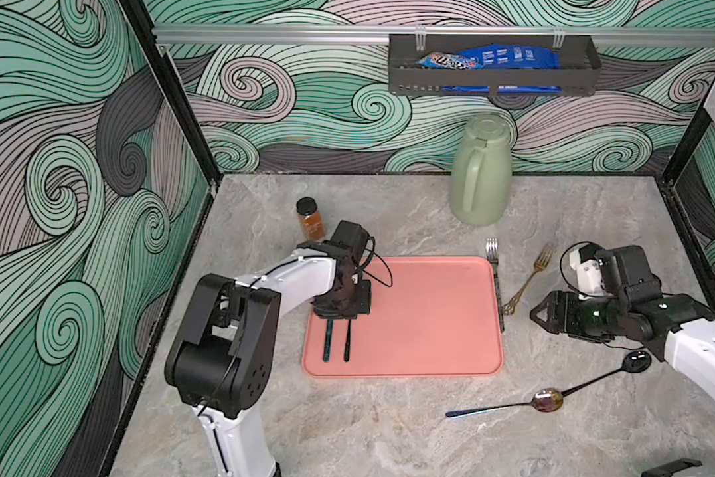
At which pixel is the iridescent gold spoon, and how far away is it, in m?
(547, 400), 0.849 m
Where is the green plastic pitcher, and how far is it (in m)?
(480, 190), 1.028 m
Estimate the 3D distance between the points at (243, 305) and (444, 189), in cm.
71.9
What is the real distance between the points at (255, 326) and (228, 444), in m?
0.165
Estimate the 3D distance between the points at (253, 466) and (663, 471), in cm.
54.9
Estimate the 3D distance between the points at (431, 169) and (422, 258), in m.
0.294
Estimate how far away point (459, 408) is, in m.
0.862
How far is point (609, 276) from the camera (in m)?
0.684
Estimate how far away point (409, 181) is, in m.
1.229
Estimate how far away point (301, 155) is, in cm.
124.0
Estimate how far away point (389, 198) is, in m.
1.198
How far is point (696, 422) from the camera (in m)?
0.850
